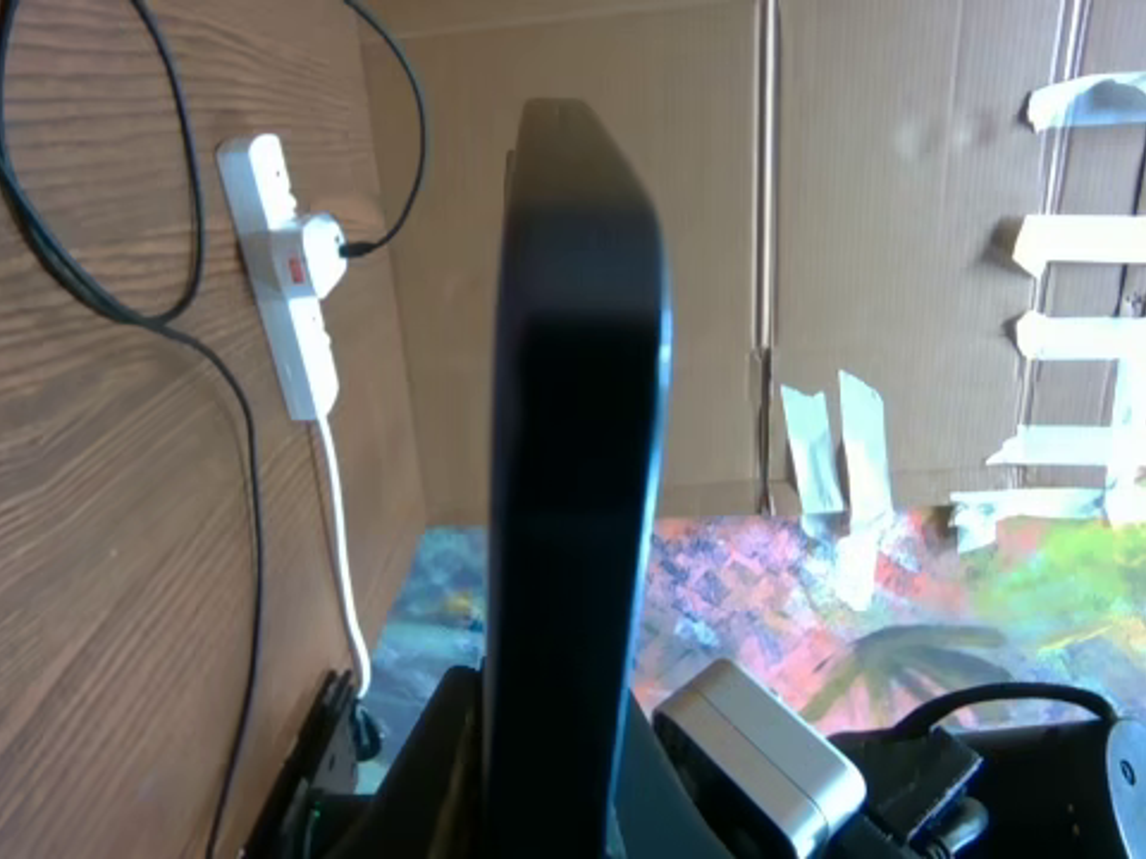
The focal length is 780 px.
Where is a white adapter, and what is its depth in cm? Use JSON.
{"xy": [292, 242], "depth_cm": 51.5}
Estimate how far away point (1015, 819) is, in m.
0.20
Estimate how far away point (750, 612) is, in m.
1.05
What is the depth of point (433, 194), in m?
0.90
